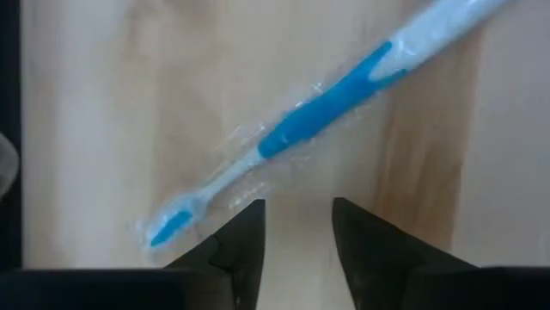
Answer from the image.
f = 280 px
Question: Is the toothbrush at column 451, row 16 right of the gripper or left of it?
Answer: Right

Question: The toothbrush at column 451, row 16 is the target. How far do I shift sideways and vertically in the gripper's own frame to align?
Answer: Right 5.0 centimetres, up 6.8 centimetres

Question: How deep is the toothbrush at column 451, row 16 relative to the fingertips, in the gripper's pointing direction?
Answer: 0.9 centimetres

